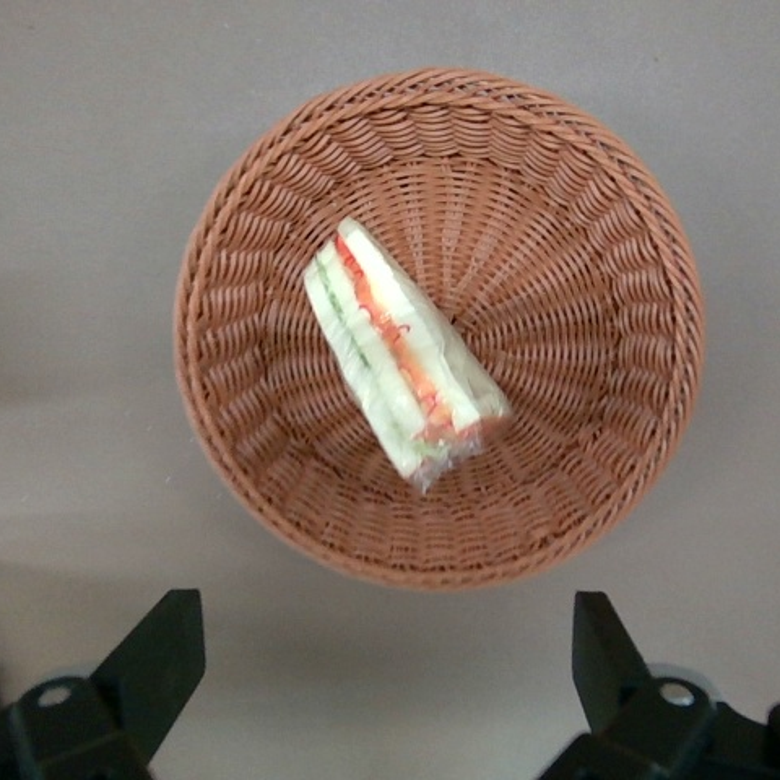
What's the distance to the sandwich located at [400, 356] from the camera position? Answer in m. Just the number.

0.302

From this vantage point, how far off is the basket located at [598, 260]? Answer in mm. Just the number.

373

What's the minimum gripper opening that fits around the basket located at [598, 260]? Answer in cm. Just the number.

28.7

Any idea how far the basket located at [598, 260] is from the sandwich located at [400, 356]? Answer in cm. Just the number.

14.7

